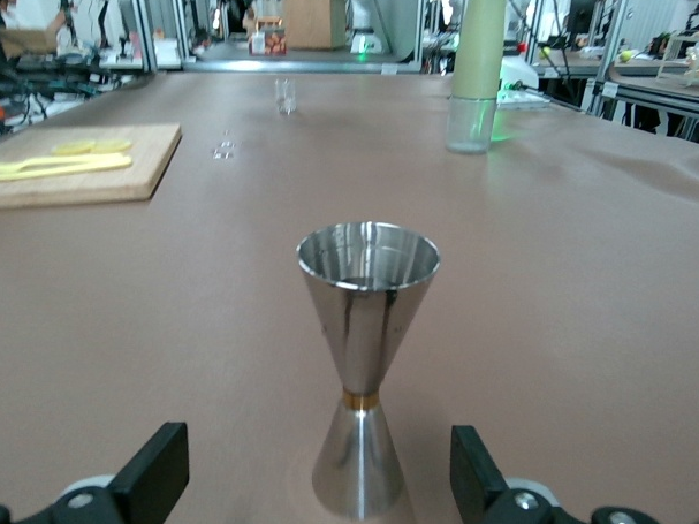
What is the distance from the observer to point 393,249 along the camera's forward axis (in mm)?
169

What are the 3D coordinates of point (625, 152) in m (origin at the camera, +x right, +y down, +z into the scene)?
(0.456, -0.180, 0.730)

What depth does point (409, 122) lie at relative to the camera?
3.020ft

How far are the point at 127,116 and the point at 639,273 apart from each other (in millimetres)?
955

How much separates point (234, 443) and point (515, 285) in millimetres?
245

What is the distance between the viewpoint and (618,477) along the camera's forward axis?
0.203m

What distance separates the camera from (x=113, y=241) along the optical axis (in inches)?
16.12

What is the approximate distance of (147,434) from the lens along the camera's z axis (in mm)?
220

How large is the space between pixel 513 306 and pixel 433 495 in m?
0.171

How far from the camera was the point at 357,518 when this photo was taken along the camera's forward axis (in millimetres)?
184

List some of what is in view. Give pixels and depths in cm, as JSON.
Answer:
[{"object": "jigger", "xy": [366, 317], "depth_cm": 14.8}]

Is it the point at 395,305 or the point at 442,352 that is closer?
the point at 395,305

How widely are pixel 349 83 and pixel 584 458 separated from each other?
147.4 cm

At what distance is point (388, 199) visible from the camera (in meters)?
0.518

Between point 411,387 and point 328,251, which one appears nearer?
point 328,251

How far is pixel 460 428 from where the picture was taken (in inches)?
5.64

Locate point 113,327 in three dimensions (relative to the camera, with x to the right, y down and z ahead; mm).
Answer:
(-157, 44, 295)

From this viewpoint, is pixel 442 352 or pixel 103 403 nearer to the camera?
pixel 103 403
